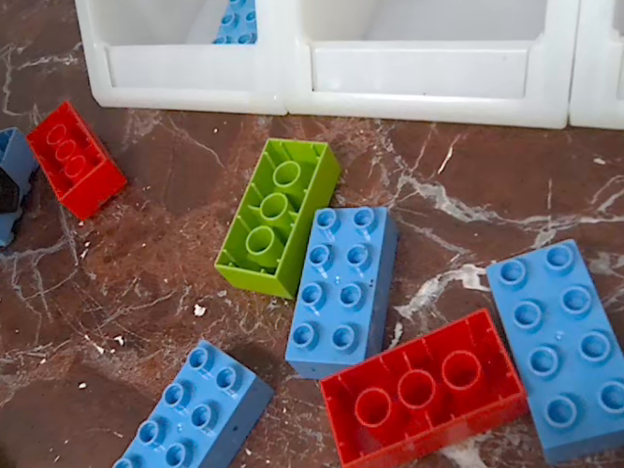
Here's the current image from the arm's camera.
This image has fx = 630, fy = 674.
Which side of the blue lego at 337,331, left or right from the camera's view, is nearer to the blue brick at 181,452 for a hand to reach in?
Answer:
Left.
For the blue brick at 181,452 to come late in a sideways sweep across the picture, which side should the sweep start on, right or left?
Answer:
Right.
